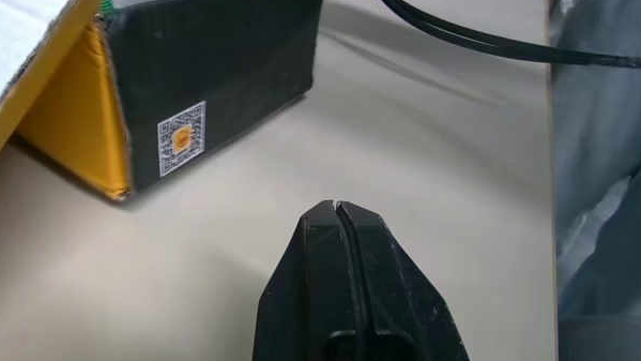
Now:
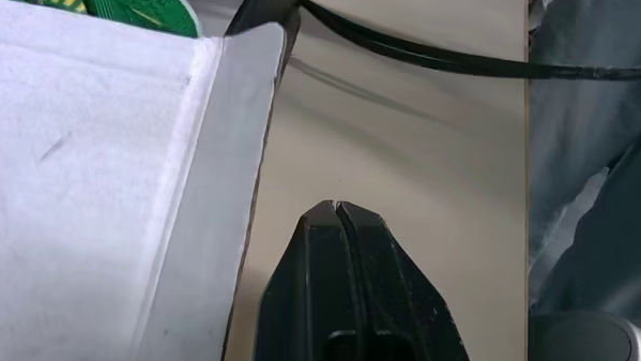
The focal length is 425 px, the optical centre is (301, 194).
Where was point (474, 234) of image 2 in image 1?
[501, 230]
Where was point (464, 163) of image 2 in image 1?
[489, 162]
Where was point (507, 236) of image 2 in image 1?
[534, 233]
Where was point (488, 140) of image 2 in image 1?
[512, 140]
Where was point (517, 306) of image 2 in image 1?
[546, 302]
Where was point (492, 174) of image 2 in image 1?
[517, 173]
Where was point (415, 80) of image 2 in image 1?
[438, 82]
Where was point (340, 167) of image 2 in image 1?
[366, 165]
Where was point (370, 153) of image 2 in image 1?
[395, 152]
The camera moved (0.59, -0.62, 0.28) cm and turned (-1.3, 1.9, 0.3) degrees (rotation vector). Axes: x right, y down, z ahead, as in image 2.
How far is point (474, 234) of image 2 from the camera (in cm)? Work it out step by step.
Same point in image 1: (501, 230)
Lens distortion: small
Corrected for the turn = (501, 230) rotated by (1.3, -1.9, -0.3) degrees = (484, 219)
Disparity in y = 219 - 234 = -15 px
Pixels from centre = 219 - 194 = 25 px
Depth = (focal length · move down - pixels from centre · move ahead) / disparity = (425 · (-0.62) - 25 · 0.28) / (-15) = (-263.5 - 7) / (-15) = -270.5 / (-15) = 18.0 cm
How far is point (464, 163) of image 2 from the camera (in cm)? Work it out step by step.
Same point in image 1: (489, 162)
Lens distortion: small
Corrected for the turn = (489, 162) rotated by (1.3, -1.9, -0.3) degrees = (473, 152)
Disparity in y = 152 - 163 = -11 px
Pixels from centre = 152 - 194 = -42 px
Depth = (focal length · move down - pixels from centre · move ahead) / disparity = (425 · (-0.62) - (-42) · 0.28) / (-11) = (-263.5 - (-11.76)) / (-11) = -251.74 / (-11) = 22.9 cm
